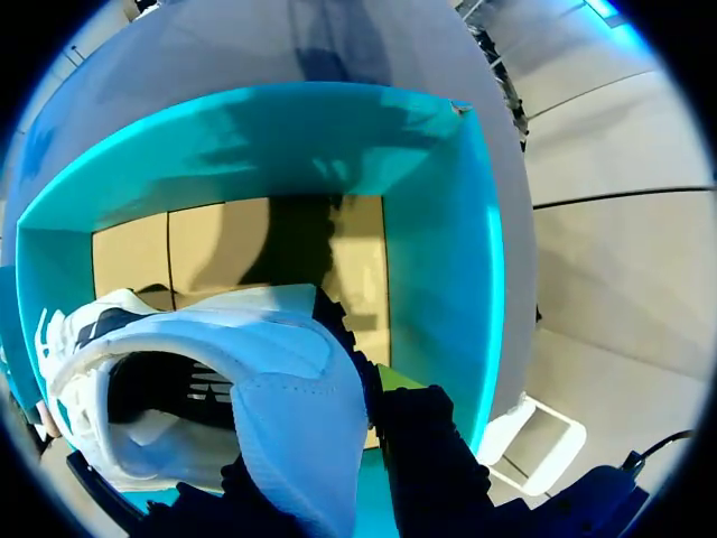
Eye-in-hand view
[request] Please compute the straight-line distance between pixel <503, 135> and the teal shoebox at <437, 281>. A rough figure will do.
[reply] roughly 289 mm
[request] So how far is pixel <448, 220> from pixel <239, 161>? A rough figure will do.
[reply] roughly 124 mm
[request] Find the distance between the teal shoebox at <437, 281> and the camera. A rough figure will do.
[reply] roughly 133 mm
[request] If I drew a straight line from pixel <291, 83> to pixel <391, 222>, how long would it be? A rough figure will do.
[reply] roughly 146 mm
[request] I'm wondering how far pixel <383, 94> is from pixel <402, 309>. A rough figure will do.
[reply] roughly 156 mm
